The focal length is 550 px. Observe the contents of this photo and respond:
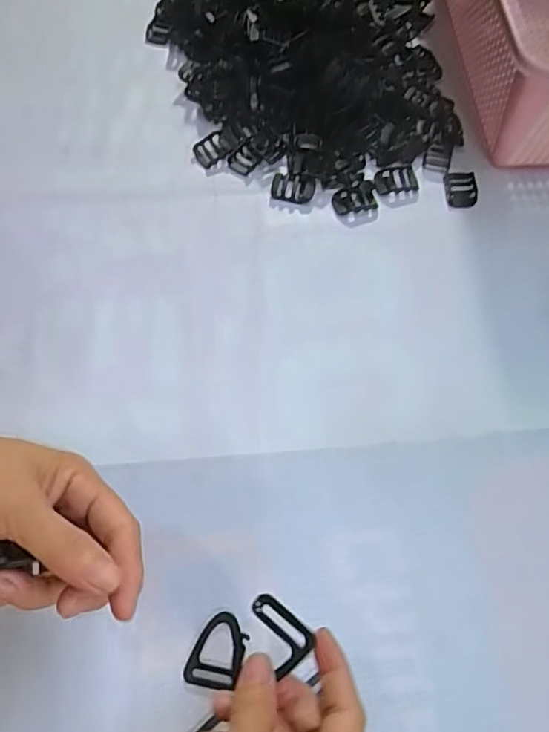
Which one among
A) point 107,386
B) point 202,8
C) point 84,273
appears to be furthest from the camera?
point 202,8

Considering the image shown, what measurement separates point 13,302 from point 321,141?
306 mm

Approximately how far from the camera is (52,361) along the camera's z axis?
1.414ft

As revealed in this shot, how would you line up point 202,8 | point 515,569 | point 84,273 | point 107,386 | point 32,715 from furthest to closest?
1. point 202,8
2. point 84,273
3. point 107,386
4. point 515,569
5. point 32,715

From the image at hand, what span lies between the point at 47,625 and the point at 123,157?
409 mm

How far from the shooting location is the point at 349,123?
514 millimetres

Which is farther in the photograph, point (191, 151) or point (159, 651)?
point (191, 151)

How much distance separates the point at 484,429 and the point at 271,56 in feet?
1.270

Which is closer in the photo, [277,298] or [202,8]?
[277,298]

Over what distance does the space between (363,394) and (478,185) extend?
240 mm

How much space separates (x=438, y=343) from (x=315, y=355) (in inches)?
4.01

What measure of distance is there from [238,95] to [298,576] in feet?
1.410

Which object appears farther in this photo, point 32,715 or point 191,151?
point 191,151

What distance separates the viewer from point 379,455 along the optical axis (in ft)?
1.315

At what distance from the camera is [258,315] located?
454 mm

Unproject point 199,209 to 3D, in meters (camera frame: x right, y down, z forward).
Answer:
(-0.068, -0.142, 0.496)

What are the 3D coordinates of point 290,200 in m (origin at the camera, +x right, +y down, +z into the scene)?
(0.014, -0.150, 0.494)

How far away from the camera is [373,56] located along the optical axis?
0.525 m

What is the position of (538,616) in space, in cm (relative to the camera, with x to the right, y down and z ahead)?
(17.4, 16.5, 35.9)

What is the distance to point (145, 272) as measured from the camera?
46.9cm

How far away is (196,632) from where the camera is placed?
0.350 m

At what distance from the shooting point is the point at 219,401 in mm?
423

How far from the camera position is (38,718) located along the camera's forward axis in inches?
12.91
